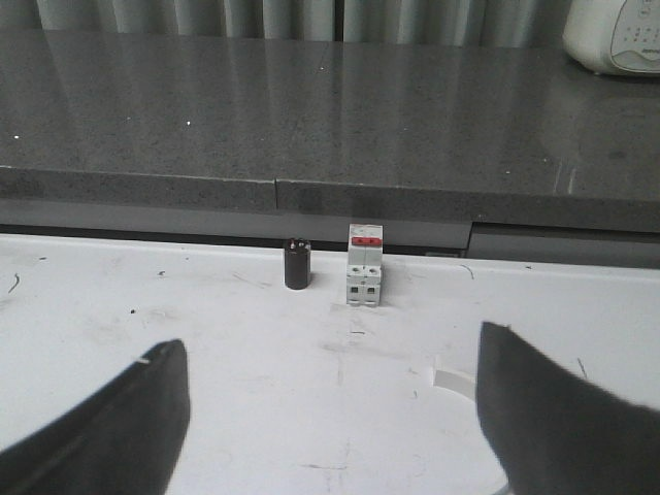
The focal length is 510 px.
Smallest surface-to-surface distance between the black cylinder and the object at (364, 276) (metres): 0.041
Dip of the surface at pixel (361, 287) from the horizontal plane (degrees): 89
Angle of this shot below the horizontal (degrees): 36
